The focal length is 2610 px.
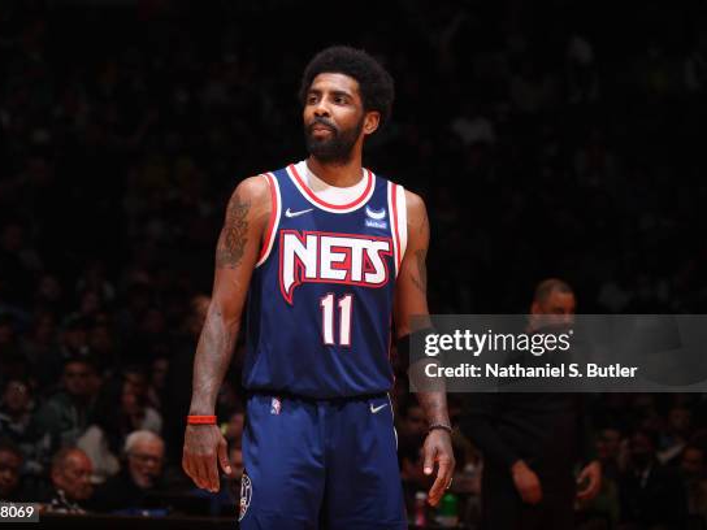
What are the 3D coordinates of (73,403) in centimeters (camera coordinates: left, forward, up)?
(189, 1759, -93)

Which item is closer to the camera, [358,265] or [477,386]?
[358,265]

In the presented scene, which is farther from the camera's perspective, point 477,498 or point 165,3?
point 165,3

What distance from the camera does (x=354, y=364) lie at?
8.12m

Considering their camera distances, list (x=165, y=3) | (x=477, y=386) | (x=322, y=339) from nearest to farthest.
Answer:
(x=322, y=339)
(x=477, y=386)
(x=165, y=3)

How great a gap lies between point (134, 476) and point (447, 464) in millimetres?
7417

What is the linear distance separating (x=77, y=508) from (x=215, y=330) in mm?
6378

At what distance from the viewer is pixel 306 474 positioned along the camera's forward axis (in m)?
7.86

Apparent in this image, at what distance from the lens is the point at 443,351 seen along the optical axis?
53.7 feet

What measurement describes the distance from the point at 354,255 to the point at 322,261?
0.13 metres

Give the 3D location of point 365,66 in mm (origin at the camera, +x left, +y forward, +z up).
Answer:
(-40, 8464, 642)

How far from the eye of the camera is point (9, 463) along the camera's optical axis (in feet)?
47.2

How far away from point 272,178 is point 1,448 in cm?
644

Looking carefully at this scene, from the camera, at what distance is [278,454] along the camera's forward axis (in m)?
7.88

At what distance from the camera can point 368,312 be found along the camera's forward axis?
8208 millimetres

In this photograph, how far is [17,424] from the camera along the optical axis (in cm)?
1701

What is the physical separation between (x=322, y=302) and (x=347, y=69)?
81 cm

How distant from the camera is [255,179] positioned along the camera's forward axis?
8.32 meters

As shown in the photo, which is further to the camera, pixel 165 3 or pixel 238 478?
pixel 165 3

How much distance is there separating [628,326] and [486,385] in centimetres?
597

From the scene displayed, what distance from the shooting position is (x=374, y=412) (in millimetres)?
8160

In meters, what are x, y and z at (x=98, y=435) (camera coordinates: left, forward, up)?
(1.64, 16.74, -1.09)

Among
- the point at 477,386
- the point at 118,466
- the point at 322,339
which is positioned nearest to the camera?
the point at 322,339
